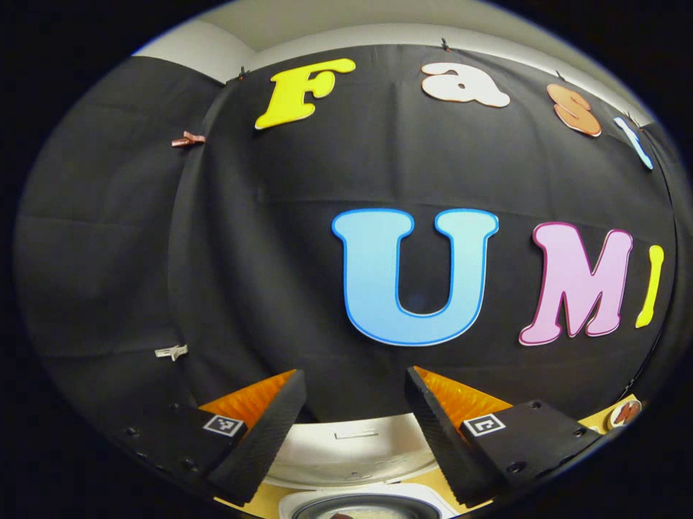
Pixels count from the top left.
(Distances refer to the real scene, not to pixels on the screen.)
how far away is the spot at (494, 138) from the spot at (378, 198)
Approximately 31.7 centimetres
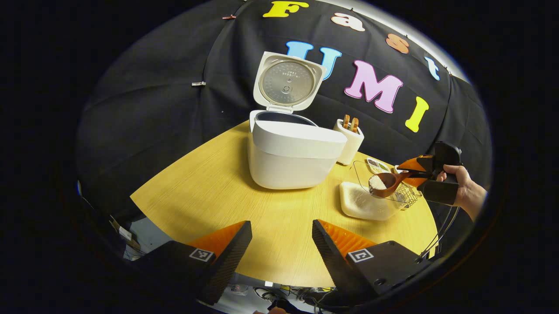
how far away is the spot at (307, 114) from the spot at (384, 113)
Approximately 48.0 centimetres
